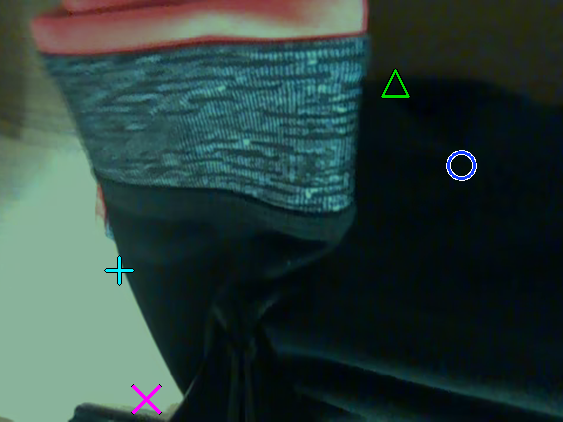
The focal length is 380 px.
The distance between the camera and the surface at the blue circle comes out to 22.0 centimetres.
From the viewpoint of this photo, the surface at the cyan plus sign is 29.4 centimetres away.
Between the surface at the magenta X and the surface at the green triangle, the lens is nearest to the surface at the green triangle.
